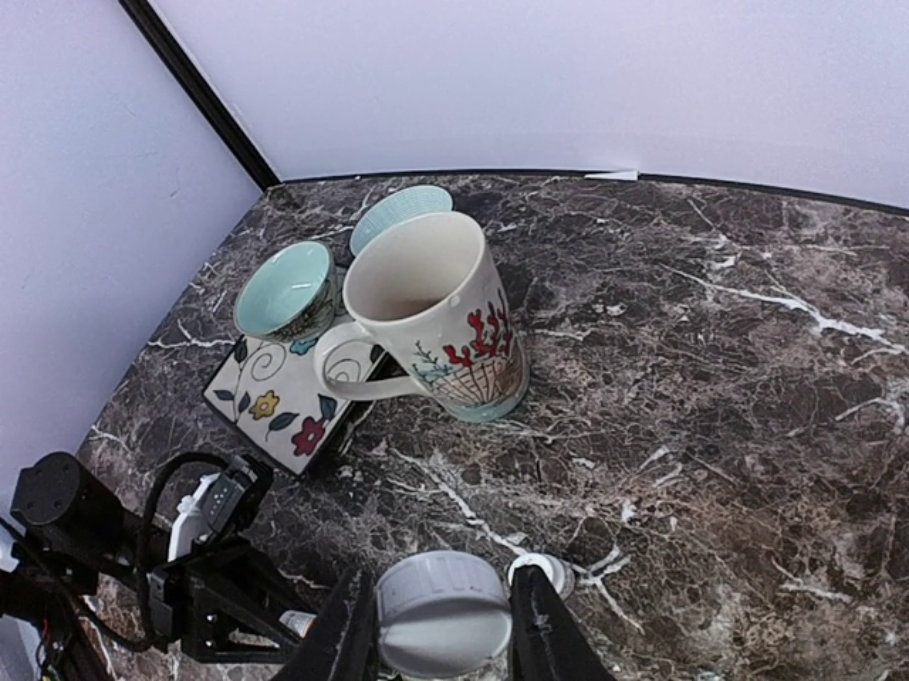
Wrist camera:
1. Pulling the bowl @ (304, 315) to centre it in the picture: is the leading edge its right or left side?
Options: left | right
right
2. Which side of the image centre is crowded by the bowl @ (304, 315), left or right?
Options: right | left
left
